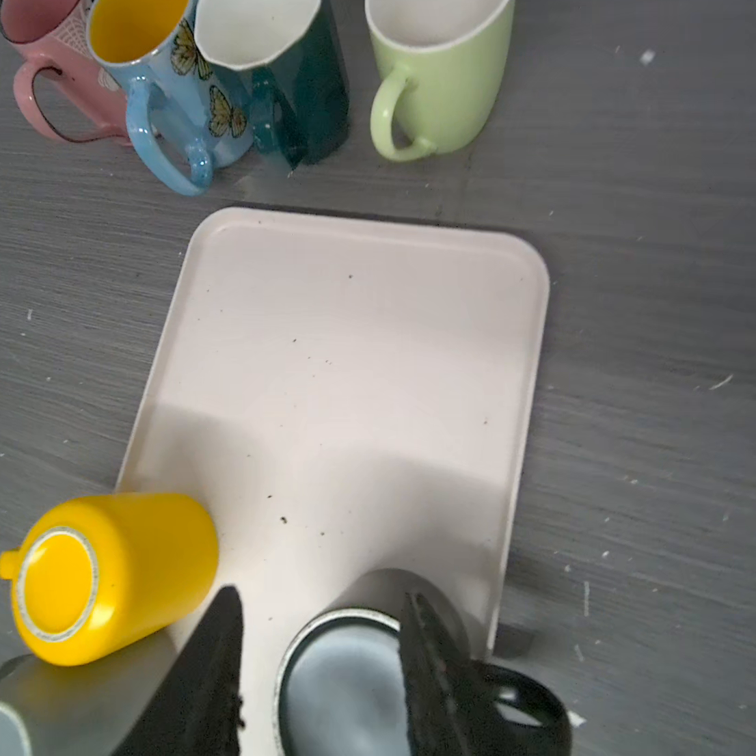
- Scanning the photo from right to left, which object comes up first: the grey mug at column 65, row 689 or the black mug at column 339, row 682?
[A] the grey mug [B] the black mug
- B
- If crop_x is updated from the grey mug at column 65, row 689's center x to the black mug at column 339, row 682's center x, does the crop move toward the left or right?
[A] right [B] left
- A
